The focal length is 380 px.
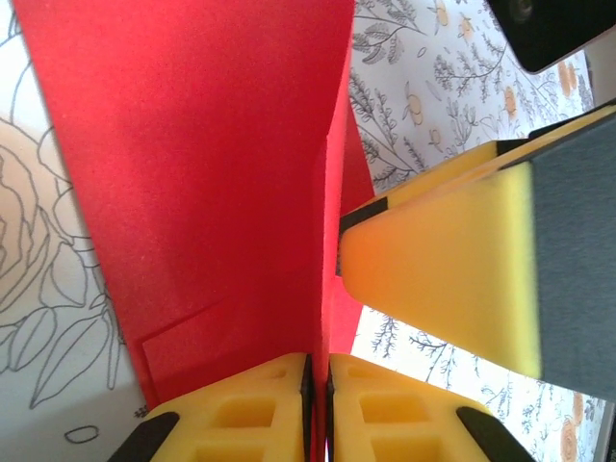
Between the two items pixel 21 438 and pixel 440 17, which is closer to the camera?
pixel 21 438

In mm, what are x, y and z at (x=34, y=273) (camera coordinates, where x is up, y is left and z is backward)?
(-8, 51, -68)

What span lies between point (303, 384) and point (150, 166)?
0.057 m

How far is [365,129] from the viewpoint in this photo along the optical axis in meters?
0.140

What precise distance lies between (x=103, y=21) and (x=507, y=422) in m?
0.244

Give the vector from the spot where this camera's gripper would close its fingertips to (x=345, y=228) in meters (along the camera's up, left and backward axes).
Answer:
(0.035, -0.008, -0.017)

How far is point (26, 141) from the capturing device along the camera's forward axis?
0.226 ft

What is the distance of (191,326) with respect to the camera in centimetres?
8.6

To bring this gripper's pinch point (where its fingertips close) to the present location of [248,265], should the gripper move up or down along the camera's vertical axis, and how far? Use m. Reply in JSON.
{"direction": "up", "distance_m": 0.026}

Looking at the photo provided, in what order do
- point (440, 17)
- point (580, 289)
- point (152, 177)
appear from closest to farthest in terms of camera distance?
point (580, 289) < point (152, 177) < point (440, 17)

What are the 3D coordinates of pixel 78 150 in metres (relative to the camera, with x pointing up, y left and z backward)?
(0.016, 0.046, -0.074)

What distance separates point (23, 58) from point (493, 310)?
0.316ft

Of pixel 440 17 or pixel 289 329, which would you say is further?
pixel 440 17

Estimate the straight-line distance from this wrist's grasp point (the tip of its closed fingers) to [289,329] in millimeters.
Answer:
14

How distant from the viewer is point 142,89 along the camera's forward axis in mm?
83

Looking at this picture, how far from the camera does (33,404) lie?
0.066 metres

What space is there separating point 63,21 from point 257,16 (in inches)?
2.01

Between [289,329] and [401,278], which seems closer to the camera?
[401,278]

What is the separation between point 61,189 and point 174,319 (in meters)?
0.035

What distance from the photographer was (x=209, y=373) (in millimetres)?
88

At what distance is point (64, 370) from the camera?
0.228 ft

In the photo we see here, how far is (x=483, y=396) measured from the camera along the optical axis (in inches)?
7.26

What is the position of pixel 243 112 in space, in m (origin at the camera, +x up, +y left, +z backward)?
(0.032, 0.018, -0.101)

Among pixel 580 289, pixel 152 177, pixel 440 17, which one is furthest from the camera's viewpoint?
pixel 440 17

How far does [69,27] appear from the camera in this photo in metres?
0.075

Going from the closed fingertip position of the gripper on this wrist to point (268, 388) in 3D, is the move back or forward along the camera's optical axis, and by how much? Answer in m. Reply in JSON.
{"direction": "back", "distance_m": 0.022}

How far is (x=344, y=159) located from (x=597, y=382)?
92 mm
